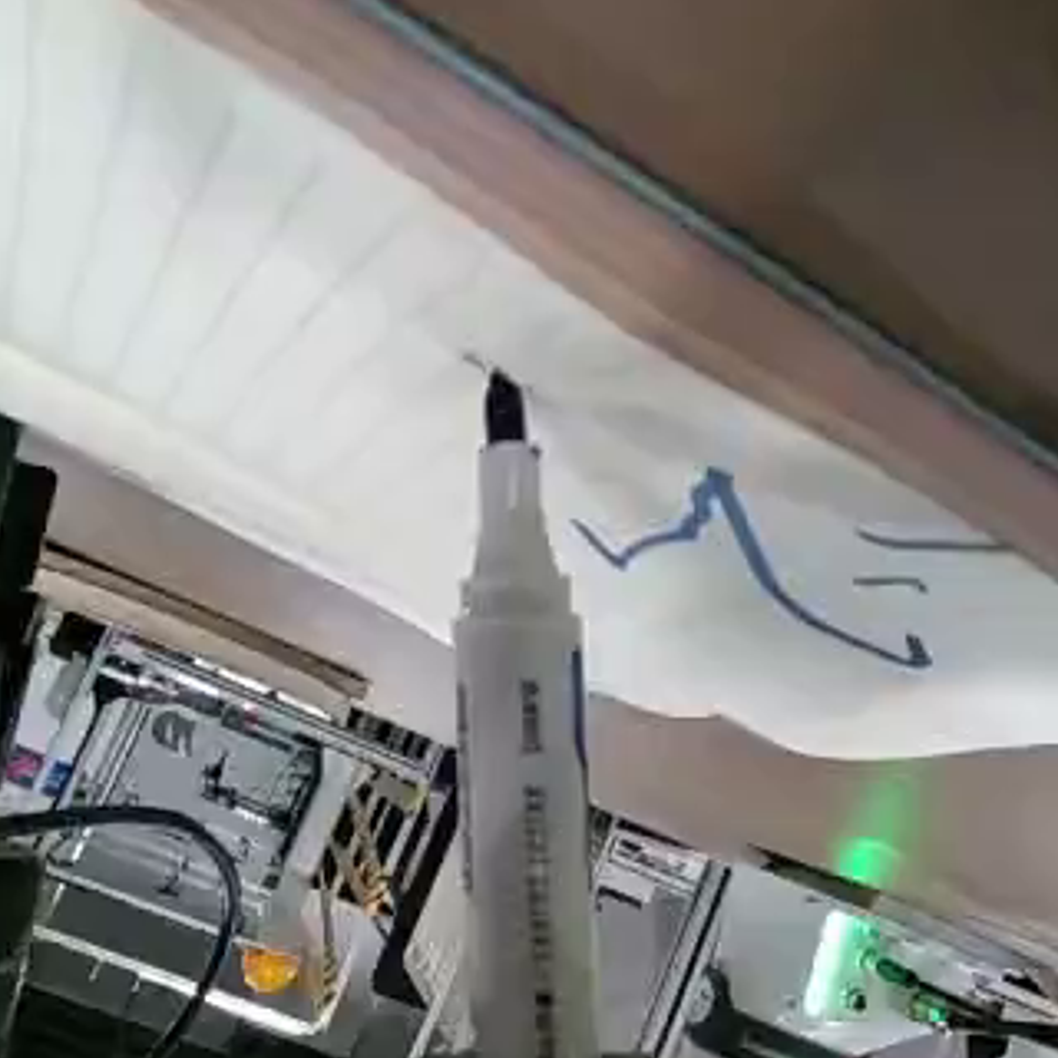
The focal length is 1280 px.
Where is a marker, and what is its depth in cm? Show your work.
Position in the image: (517, 633)
Edges: (472, 909), (591, 904)
Size in pixels = sqrt((591 - 472)^2 + (909 - 904)^2) = 119 px
Actual size: about 1.3 cm
Distance from the camera = focal length * actual size / size in pixels = 1280 * 1.3 / 119 = 14.0 cm
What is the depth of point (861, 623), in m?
0.17
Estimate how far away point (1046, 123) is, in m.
0.08
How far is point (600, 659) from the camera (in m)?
0.27
